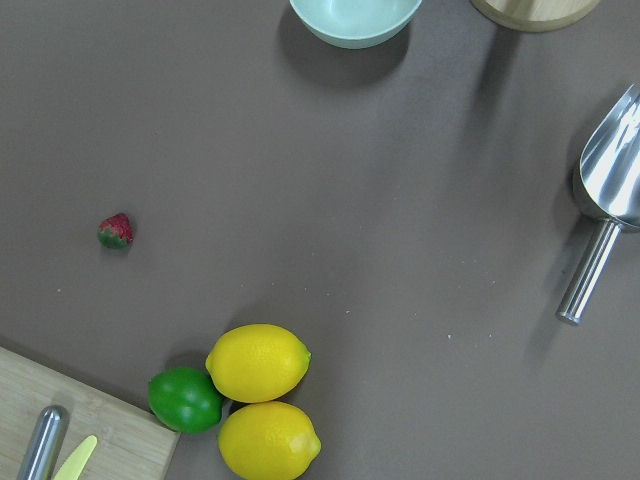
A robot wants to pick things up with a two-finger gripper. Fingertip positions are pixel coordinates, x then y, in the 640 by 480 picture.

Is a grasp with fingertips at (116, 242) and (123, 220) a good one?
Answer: No

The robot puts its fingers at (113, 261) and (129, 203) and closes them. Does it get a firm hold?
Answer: Yes

